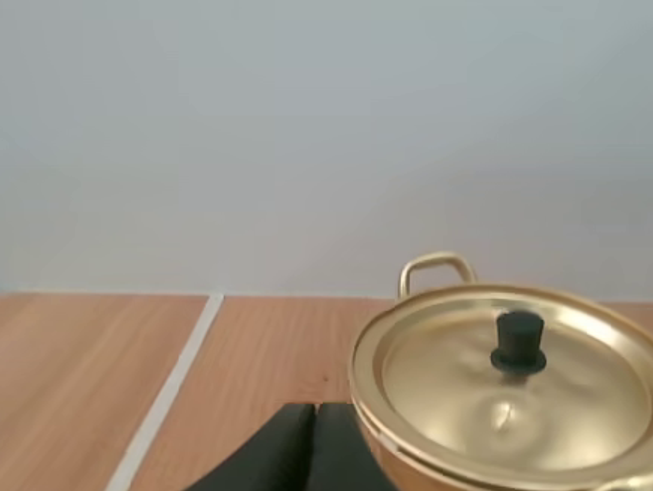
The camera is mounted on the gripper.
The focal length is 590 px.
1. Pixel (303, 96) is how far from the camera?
48.3 centimeters
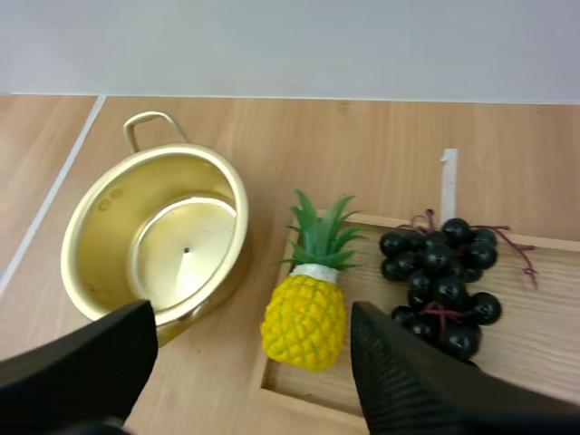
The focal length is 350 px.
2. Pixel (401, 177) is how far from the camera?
33.5 centimeters
